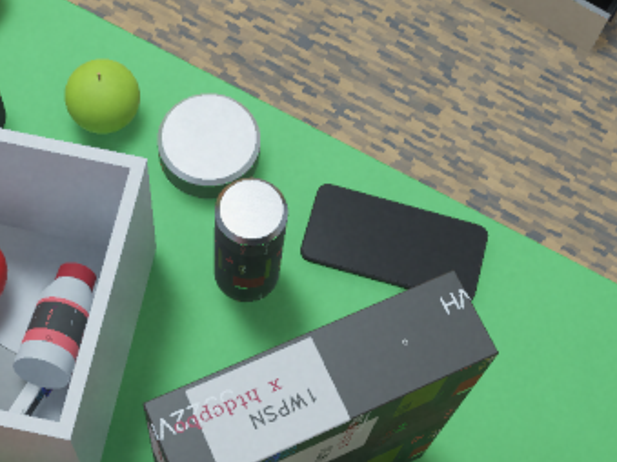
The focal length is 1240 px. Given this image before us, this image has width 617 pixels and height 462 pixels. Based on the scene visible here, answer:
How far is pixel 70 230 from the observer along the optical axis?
992 mm

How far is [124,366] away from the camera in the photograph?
97.4 centimetres

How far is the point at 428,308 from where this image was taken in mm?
711

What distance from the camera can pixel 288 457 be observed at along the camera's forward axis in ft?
2.31

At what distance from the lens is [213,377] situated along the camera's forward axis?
687mm
